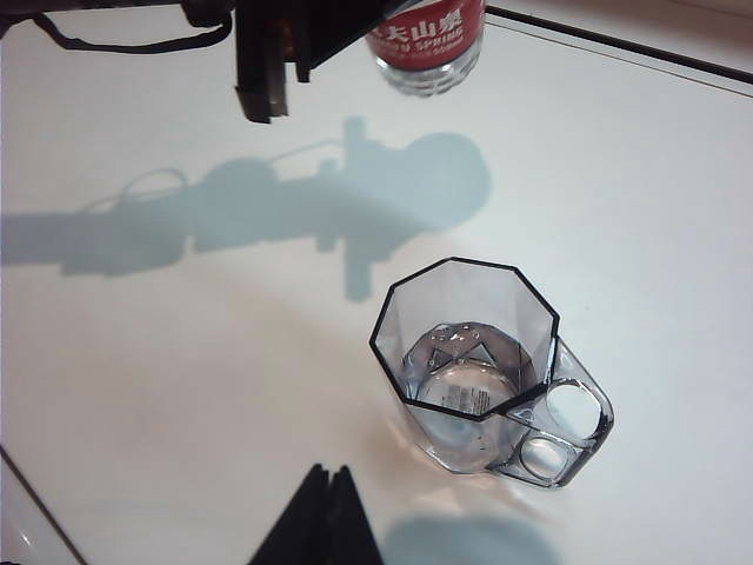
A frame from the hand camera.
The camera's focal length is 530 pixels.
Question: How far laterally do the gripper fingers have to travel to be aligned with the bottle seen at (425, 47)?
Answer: Maybe 24 mm right.

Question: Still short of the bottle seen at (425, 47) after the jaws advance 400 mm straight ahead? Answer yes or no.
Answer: No.

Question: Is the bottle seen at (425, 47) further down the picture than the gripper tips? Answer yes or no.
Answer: No.

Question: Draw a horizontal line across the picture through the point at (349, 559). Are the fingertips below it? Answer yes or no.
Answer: No.

